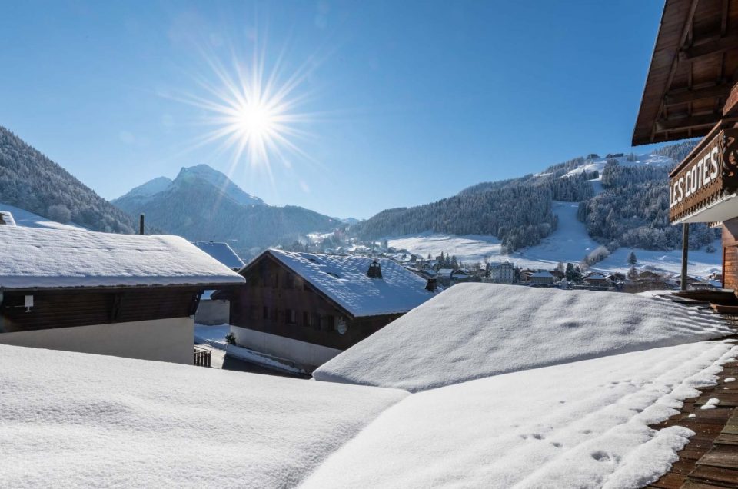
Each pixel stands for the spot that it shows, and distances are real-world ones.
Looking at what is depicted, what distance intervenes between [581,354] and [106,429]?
17.3 ft

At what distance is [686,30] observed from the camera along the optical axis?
5.32 metres

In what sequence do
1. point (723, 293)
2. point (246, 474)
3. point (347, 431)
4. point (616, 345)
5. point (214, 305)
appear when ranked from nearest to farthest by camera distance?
point (246, 474), point (347, 431), point (616, 345), point (723, 293), point (214, 305)

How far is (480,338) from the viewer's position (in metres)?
5.83

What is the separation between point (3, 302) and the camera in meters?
7.57

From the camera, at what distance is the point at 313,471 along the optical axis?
2.20 metres

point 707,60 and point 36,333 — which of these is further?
point 36,333

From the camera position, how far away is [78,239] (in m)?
9.73

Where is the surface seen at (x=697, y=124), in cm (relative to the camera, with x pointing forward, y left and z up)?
(780, -712, 259)

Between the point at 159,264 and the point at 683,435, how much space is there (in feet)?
35.5

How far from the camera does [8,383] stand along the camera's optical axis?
2.84 meters

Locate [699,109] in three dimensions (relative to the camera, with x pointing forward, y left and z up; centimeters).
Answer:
(766, -704, 287)

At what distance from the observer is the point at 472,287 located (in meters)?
8.13

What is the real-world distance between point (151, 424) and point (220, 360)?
18281mm

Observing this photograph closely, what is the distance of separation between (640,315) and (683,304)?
1.41 metres

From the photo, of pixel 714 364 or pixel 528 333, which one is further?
pixel 528 333

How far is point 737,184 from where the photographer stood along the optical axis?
189 inches

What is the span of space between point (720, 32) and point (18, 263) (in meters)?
13.3

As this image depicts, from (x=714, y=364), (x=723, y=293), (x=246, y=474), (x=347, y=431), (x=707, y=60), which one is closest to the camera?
(x=246, y=474)

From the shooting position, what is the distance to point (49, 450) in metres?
1.99

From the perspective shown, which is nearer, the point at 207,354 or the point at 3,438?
the point at 3,438

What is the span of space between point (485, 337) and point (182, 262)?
864 cm

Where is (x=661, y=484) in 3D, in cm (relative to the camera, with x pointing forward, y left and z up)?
(160, -130, -106)
